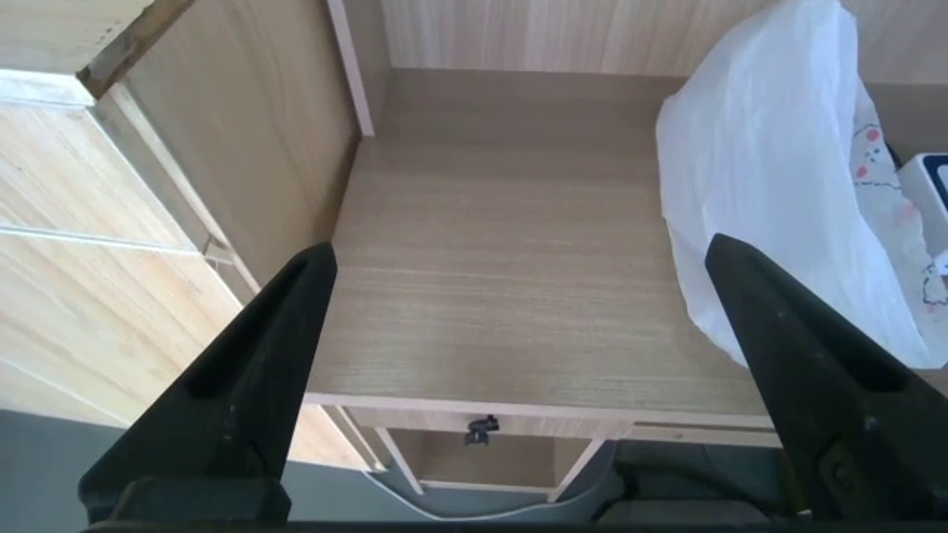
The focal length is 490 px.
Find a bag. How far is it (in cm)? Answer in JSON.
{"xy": [785, 193], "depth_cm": 35.2}
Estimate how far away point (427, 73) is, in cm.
63.7
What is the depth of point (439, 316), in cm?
43.4
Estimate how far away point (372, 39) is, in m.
0.541
